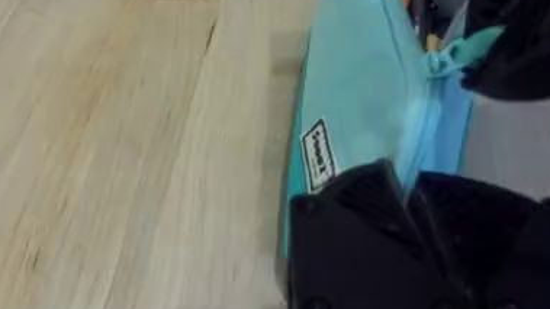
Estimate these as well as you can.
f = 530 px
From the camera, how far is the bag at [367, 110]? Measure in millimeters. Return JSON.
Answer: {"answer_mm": 218}
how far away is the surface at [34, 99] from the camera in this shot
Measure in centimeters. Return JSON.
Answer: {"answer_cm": 32}
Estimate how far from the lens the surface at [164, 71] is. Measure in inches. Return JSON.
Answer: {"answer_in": 13}
